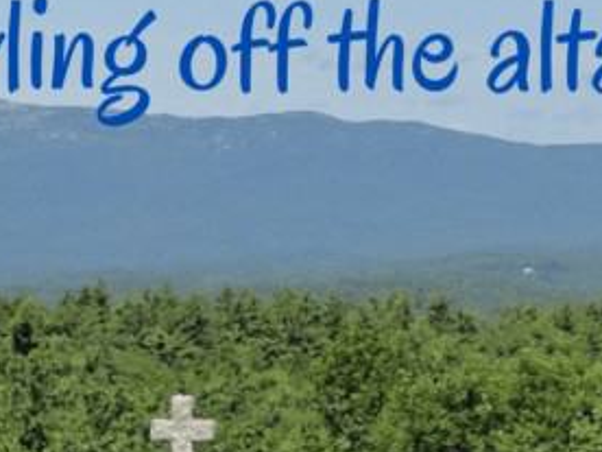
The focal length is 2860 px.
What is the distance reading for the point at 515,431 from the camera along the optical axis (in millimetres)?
72465

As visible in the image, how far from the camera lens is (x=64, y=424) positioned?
75.4m

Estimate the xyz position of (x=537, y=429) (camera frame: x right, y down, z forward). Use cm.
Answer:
(595, 511, 7223)

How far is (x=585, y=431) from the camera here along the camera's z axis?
54919mm

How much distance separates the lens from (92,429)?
251 ft

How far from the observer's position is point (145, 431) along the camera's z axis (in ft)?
240

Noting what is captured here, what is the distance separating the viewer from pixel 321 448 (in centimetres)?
7308

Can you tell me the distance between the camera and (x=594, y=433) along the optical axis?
53670mm

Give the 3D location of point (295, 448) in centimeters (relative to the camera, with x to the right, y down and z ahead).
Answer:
(-14, 552, 7100)

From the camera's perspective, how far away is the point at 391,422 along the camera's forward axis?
248ft

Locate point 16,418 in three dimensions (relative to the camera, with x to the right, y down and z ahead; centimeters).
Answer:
(-786, 530, 7878)

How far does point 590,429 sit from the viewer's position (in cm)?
5470
